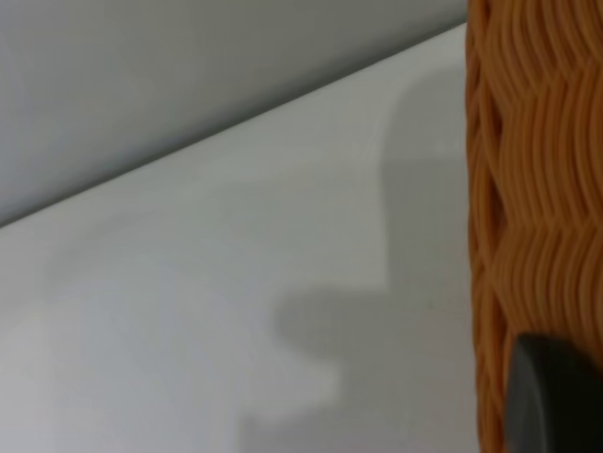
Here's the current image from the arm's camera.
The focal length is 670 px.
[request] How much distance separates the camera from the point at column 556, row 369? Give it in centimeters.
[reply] Roughly 11.0 cm from the viewpoint.
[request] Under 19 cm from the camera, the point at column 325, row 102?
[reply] No.
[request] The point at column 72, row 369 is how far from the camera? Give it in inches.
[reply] Somewhere near 13.6 in.
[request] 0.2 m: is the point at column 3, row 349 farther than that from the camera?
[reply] Yes.
